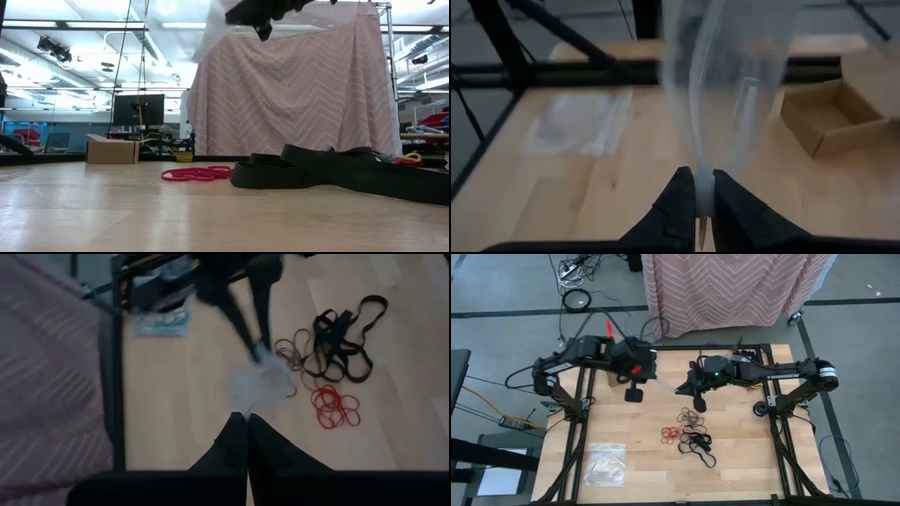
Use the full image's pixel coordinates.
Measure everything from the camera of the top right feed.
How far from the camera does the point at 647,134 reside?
490 millimetres

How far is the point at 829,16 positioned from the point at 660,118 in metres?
2.25

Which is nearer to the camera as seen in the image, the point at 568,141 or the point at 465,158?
the point at 568,141

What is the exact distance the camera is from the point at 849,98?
46.9 centimetres

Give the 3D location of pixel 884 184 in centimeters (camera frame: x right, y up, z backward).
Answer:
(29.0, -8.2, -39.4)

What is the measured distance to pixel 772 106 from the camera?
50.8 centimetres

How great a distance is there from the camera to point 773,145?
456 mm

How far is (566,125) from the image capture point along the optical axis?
51.6 cm

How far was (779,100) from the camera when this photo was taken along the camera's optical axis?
1.730 ft

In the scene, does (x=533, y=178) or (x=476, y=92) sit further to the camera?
(x=476, y=92)

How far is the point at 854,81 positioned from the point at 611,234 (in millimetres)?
443

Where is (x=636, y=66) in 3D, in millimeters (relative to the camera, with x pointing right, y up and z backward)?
(-81, 125, -601)

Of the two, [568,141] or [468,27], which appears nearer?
[568,141]

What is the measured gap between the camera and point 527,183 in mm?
432

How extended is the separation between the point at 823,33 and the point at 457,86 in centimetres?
218.8

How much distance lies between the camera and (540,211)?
39.5 centimetres

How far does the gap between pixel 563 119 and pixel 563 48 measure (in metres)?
0.26
